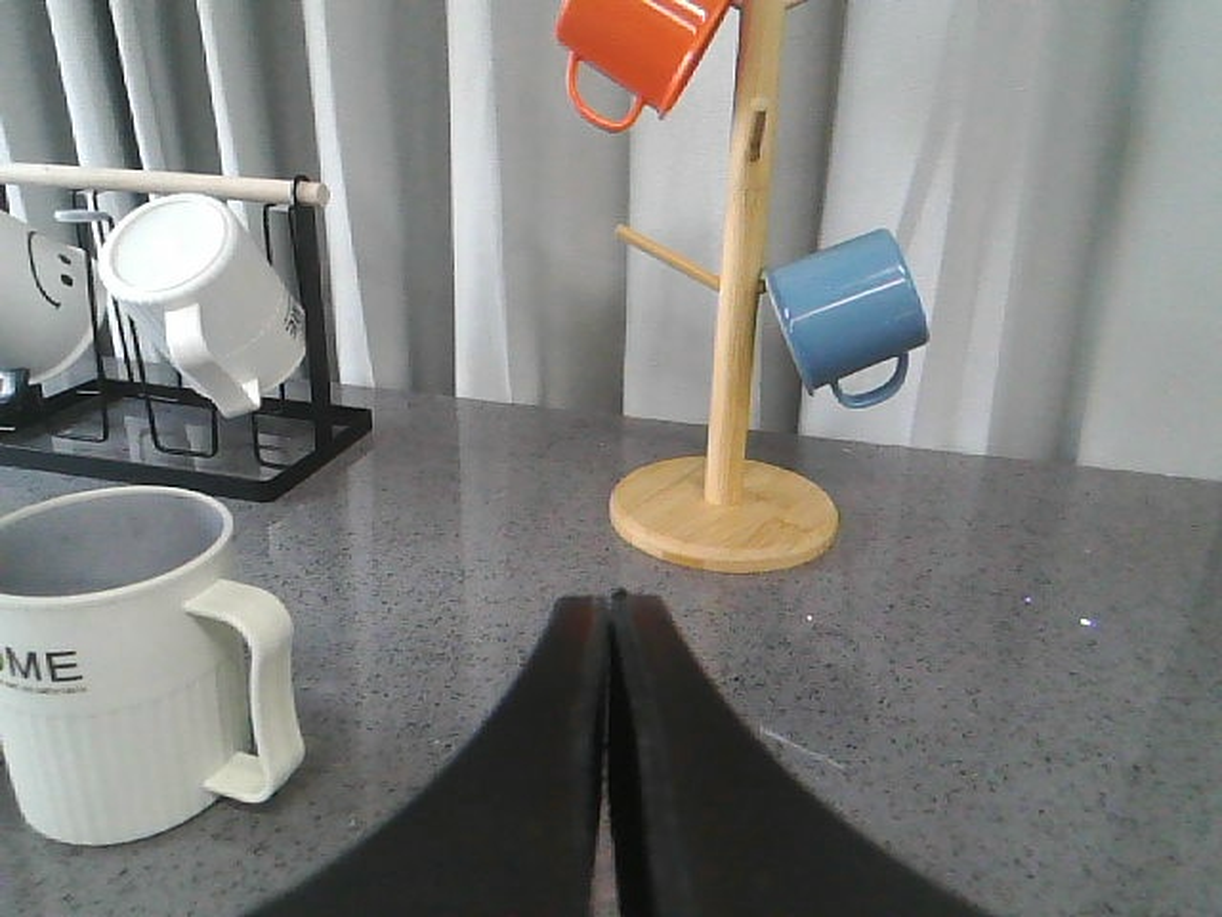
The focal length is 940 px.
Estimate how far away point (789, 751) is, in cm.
37.2
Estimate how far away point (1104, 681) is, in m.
0.419
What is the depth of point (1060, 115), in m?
0.589
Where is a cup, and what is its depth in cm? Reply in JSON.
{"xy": [121, 660], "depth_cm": 29.3}
